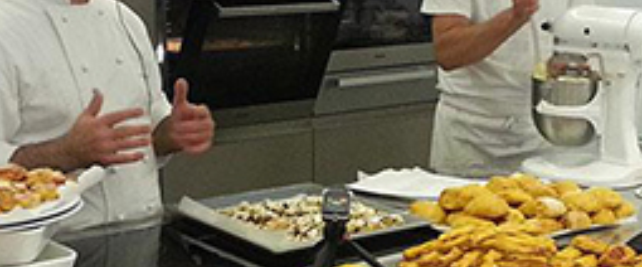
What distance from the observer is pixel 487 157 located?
348 centimetres

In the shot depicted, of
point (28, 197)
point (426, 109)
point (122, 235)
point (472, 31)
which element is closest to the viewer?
point (28, 197)

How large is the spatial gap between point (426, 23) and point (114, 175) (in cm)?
225

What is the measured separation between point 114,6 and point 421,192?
1.03m

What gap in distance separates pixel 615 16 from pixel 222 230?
1110 millimetres

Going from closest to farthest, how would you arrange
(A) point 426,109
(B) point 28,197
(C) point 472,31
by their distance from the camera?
(B) point 28,197
(C) point 472,31
(A) point 426,109

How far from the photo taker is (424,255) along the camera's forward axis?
1747mm

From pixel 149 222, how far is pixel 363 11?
2.39 meters

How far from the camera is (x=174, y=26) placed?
387cm

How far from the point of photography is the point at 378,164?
180 inches

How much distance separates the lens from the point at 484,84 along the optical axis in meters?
3.47

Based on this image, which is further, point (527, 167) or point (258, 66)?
point (258, 66)

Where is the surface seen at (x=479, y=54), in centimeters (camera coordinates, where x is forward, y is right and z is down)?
(315, 47, -23)

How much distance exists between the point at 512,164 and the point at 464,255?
1.39 metres

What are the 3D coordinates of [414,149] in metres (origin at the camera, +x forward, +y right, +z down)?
(4.72, 0.41, 0.07)

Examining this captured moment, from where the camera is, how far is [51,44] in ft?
8.75

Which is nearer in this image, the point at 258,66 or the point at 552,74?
the point at 552,74

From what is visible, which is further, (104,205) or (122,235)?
(104,205)

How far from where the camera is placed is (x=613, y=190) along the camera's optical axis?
96.9 inches

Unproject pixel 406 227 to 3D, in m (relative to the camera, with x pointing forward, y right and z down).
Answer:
(2.10, 0.17, 0.18)

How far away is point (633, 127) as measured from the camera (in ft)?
8.43

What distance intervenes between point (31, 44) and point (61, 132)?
0.22 meters

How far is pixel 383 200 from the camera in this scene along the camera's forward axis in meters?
2.41
